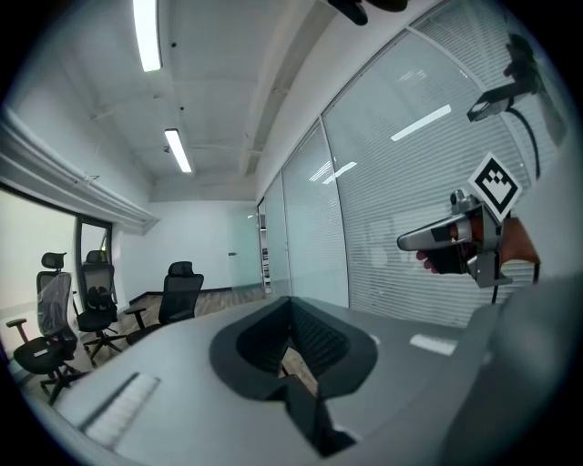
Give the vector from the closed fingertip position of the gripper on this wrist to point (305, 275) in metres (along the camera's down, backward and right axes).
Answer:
(0.420, -1.361, 0.169)

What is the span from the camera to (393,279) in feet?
1.987

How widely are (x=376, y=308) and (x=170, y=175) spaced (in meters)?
4.701

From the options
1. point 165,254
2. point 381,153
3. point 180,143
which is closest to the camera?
point 381,153

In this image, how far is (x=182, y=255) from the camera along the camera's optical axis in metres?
2.771

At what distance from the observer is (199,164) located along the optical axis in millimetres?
2860

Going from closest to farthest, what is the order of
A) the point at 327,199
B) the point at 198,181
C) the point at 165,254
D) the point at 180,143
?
1. the point at 327,199
2. the point at 180,143
3. the point at 165,254
4. the point at 198,181

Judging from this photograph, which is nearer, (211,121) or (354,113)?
(354,113)

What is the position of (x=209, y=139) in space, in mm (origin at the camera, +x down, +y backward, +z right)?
(-1885, -2226, -1608)

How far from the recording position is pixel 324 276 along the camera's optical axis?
1171 mm

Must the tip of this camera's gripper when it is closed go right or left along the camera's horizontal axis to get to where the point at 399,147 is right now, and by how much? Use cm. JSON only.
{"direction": "right", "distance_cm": 55.1}

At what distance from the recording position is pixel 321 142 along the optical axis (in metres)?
1.082

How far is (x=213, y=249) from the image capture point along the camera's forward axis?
307.6 cm

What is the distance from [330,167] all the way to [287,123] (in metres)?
1.257

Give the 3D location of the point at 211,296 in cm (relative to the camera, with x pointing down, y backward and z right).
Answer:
(146.7, -274.0, -178.6)

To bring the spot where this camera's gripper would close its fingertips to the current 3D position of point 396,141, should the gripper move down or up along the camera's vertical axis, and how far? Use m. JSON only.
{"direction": "up", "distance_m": 0.527}

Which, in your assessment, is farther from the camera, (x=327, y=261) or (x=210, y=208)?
(x=210, y=208)

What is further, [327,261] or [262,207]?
[262,207]

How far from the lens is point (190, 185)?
3023 millimetres

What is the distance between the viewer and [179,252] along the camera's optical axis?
2.754m

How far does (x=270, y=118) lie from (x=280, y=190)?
1.412 metres

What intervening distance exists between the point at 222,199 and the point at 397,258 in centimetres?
369.7

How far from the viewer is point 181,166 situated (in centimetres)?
197.6

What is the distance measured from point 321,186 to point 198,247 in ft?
10.359

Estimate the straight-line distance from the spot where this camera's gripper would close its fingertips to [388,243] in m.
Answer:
0.743

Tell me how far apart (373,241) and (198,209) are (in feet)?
12.054

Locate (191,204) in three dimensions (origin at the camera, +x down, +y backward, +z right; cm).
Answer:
(-71.7, -299.5, -246.5)
